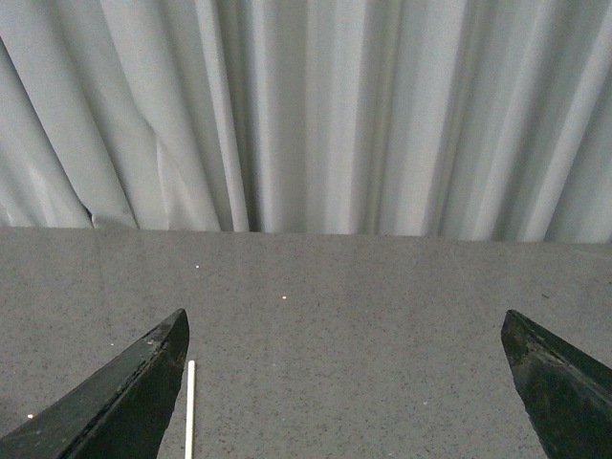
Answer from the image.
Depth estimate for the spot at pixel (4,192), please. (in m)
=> 0.676
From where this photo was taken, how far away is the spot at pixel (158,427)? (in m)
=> 0.084
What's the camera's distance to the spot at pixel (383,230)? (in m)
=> 0.737
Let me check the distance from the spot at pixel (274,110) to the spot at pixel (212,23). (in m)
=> 0.145
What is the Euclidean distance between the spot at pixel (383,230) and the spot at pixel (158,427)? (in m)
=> 0.680
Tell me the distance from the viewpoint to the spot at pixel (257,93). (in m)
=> 0.580
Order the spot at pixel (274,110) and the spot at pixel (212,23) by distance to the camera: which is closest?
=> spot at pixel (212,23)
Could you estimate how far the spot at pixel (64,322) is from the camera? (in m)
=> 0.491
